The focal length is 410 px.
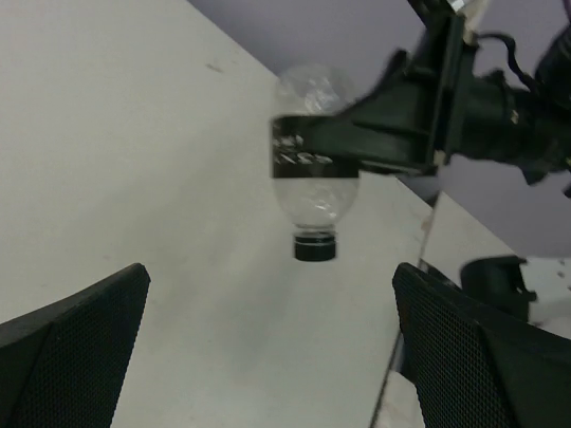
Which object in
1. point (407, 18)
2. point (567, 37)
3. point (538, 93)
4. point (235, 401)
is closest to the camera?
point (567, 37)

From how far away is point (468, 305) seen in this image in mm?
101

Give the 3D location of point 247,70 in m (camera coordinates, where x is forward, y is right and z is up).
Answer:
(0.694, -0.063, 0.240)

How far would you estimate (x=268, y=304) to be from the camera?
469 millimetres

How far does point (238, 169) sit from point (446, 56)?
34.2 cm

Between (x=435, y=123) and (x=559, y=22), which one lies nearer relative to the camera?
(x=435, y=123)

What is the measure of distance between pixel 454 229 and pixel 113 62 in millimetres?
602

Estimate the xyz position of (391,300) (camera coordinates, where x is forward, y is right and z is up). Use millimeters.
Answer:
(569, 148, -121)

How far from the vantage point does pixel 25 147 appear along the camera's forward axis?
1.404 ft

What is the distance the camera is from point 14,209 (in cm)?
38.8

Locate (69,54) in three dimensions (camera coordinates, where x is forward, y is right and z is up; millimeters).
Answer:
(523, -274, 202)

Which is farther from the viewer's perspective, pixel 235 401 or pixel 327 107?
pixel 235 401

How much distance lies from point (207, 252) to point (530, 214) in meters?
0.60

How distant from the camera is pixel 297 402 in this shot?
423 mm

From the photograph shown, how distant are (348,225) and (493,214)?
335 mm

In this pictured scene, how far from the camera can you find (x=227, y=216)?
509 mm

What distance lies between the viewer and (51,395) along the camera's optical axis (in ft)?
0.29

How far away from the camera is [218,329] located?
42.4 centimetres

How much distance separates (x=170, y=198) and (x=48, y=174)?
12.7 cm

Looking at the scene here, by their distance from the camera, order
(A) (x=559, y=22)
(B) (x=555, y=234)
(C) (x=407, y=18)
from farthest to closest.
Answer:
1. (B) (x=555, y=234)
2. (C) (x=407, y=18)
3. (A) (x=559, y=22)

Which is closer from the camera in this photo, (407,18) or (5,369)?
(5,369)

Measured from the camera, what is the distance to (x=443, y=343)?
4.07 inches

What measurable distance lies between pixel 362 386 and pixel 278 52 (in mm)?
572
